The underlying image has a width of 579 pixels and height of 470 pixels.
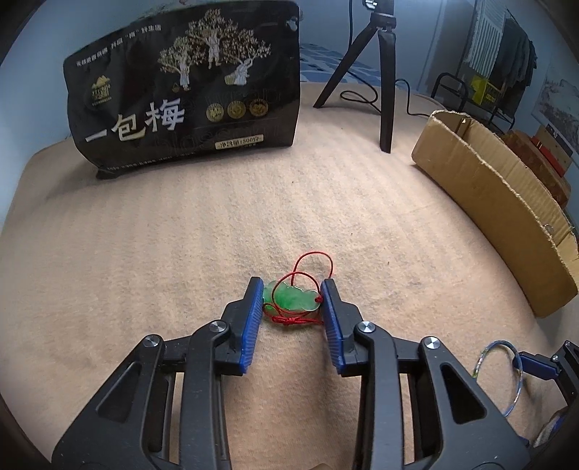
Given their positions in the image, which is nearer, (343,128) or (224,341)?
(224,341)

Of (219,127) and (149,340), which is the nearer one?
(149,340)

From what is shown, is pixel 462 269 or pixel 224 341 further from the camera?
pixel 462 269

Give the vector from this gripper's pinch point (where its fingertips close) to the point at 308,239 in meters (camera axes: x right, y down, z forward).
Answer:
(0.012, -0.027, 0.019)

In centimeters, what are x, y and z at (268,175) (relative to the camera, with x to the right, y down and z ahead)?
(-1.9, -4.5, 18.6)

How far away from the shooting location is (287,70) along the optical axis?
0.522 ft

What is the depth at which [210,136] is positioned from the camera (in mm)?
183

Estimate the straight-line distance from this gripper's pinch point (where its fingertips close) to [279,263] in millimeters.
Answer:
16

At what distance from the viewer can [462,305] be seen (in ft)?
0.398

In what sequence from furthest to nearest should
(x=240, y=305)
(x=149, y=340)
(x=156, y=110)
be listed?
(x=156, y=110) → (x=240, y=305) → (x=149, y=340)

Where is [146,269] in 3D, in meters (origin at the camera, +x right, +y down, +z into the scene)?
(-0.096, 0.027, 0.125)

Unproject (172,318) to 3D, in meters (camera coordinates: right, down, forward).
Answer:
(-0.068, 0.052, 0.109)

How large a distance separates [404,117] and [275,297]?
37.1 cm

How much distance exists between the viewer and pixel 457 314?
4.62 inches

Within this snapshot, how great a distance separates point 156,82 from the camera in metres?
0.136

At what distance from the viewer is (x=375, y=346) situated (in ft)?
0.216

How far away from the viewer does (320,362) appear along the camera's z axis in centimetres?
10.2

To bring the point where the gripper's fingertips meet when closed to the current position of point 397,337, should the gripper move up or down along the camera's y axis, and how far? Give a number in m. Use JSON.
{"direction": "down", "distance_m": 0.030}

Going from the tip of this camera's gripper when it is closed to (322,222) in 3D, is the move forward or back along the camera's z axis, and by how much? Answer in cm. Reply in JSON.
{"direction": "forward", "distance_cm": 2.8}

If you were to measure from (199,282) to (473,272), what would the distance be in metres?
0.210

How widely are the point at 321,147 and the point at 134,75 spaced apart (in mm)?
200

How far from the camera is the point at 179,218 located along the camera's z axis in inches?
5.98

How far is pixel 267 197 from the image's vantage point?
170mm

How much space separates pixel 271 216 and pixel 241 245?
31mm

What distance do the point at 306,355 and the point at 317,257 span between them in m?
0.062

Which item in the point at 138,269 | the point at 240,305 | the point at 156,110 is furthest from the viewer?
the point at 156,110

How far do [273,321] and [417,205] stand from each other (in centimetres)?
15.9
